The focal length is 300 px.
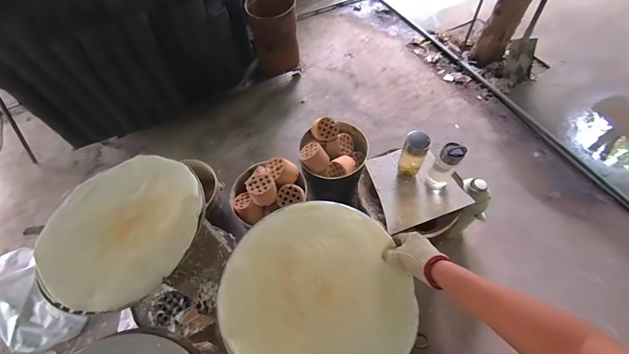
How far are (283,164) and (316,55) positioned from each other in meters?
1.541

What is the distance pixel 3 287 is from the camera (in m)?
1.304

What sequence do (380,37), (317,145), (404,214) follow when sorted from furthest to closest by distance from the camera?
(380,37), (317,145), (404,214)

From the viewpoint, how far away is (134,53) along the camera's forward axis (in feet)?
5.148

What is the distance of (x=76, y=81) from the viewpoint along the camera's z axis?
154.1cm

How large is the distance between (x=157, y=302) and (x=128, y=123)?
4.159 feet

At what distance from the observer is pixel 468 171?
5.722ft

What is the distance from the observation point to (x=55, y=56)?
142.9 centimetres

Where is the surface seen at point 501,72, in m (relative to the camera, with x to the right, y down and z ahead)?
(1.360, -0.758, 2.159)

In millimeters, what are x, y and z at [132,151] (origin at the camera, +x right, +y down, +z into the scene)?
(-1247, -177, 2037)

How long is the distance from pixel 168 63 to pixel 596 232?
2.468 metres

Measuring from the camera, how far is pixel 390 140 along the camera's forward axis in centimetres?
189.6

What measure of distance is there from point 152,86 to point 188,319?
1348mm

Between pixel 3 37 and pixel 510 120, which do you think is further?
pixel 510 120

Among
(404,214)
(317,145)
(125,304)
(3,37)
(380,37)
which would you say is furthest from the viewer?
(380,37)

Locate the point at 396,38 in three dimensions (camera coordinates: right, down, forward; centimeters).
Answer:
(67.4, -114.0, 245.3)

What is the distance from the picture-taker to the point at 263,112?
2083 millimetres

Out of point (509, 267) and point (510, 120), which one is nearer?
point (509, 267)

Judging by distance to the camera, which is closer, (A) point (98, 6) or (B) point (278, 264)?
(B) point (278, 264)

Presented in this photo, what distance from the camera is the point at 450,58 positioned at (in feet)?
7.484

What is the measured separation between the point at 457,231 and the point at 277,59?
1.532m

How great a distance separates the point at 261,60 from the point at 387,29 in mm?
1192

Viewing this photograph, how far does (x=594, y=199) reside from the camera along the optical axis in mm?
1601
